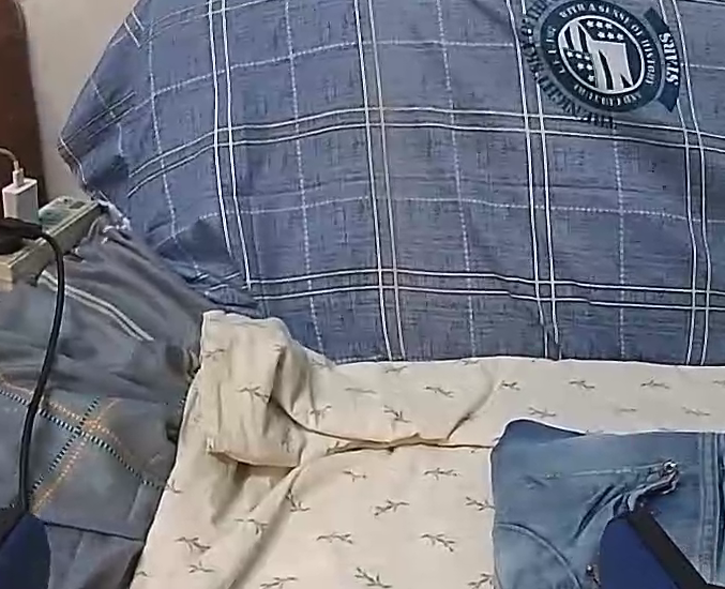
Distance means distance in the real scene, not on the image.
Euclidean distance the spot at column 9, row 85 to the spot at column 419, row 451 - 0.86 m
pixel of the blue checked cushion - column 538, row 192
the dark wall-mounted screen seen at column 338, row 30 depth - Not found
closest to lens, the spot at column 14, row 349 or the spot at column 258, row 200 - The spot at column 14, row 349
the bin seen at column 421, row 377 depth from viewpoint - Not found
